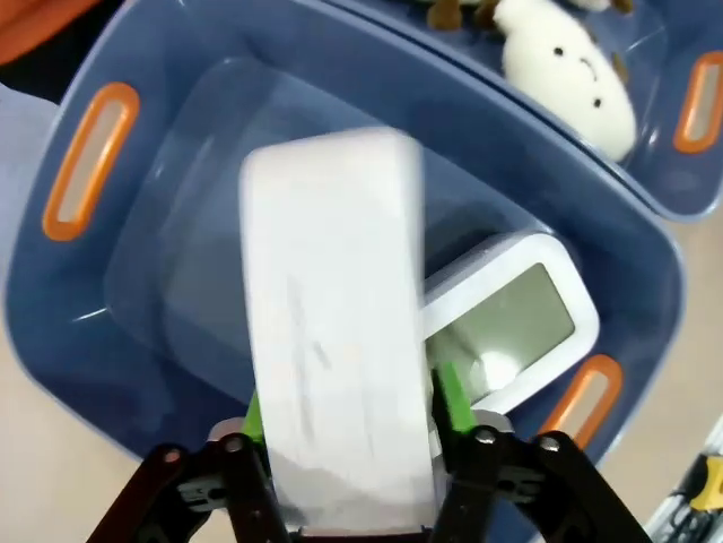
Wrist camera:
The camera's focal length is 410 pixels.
Input: Give me the depth of the held clock seen at (x=333, y=341). Round it.
Output: 10 cm
Input: Compared with pixel (x=386, y=368), is pixel (x=115, y=494) farther from the camera?
Output: yes
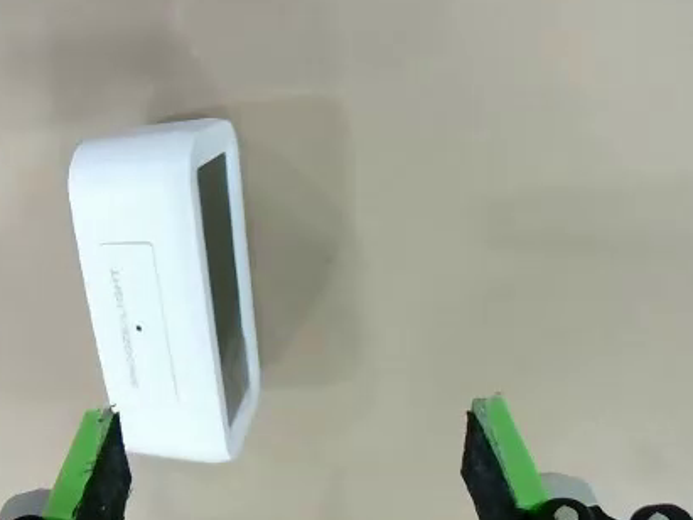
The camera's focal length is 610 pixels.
Input: Give me the depth of pixel (x=427, y=350). Round it.
Output: 29 cm
Input: Compared with pixel (x=371, y=259), is the clock seen at (x=172, y=289) farther from the camera?
Output: no
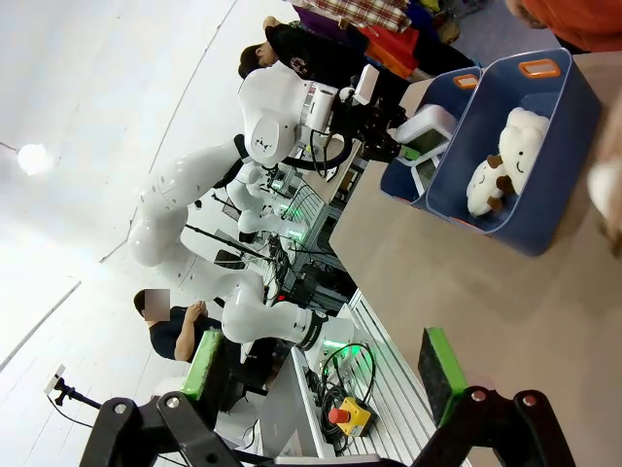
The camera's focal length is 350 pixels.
Input: Give me the depth of pixel (x=105, y=103). Round it.
Output: 295 cm
Input: Compared with pixel (x=130, y=162), is pixel (x=288, y=259) farther from the camera?
Output: no
